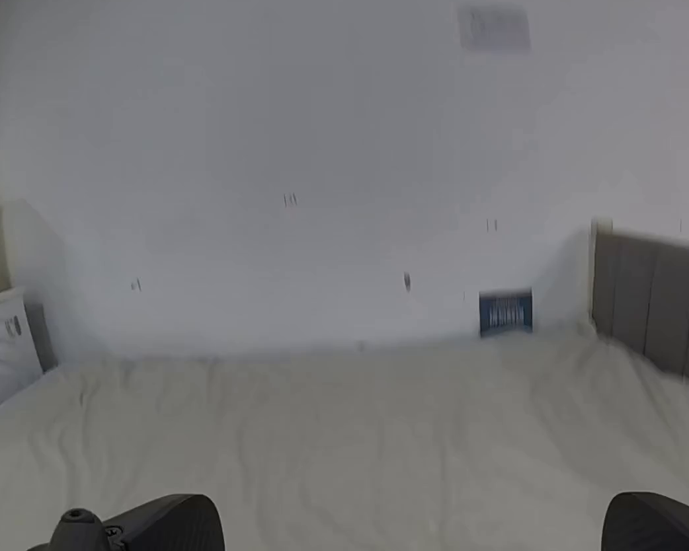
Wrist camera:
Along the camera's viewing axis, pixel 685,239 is 38 inches out.
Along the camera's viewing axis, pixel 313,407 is 31 inches out.
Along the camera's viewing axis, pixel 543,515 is 14 inches out.
